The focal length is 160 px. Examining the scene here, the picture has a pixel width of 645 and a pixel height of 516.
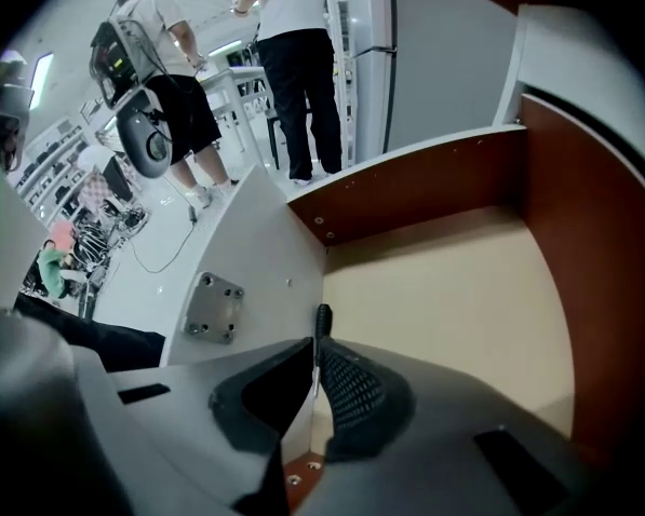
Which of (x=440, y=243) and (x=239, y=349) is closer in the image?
(x=239, y=349)

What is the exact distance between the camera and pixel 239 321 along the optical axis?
10.6 centimetres

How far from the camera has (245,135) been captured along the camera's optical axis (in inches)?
35.55

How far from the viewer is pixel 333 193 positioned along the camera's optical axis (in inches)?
6.82

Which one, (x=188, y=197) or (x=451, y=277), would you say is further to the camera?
(x=188, y=197)

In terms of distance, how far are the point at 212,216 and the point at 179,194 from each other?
2.438 feet

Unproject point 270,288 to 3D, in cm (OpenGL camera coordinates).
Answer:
(-4.6, -2.8, -14.1)

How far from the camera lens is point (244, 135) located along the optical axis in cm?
89.9

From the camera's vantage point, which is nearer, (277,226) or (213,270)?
(213,270)

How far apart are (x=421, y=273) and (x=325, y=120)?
3.126 feet

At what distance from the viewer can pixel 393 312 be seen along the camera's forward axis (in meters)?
0.158

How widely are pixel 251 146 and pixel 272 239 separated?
4.019 ft

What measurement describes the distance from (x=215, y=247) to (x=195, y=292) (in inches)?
1.39

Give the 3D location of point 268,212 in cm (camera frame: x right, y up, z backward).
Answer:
(-5.5, 4.7, -16.0)

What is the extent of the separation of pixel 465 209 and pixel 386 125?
15.06 inches

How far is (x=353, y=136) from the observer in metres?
0.793

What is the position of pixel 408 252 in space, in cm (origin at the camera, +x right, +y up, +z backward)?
(10.3, 0.7, -18.2)

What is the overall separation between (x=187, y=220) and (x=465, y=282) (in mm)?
1464

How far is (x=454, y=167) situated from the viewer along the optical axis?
0.414ft

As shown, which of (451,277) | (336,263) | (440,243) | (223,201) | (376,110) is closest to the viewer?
(451,277)

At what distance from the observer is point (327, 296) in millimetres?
211

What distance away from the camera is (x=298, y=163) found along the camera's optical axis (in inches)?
35.42

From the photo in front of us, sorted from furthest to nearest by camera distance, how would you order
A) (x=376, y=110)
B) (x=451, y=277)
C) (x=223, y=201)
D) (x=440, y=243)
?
(x=223, y=201)
(x=376, y=110)
(x=440, y=243)
(x=451, y=277)
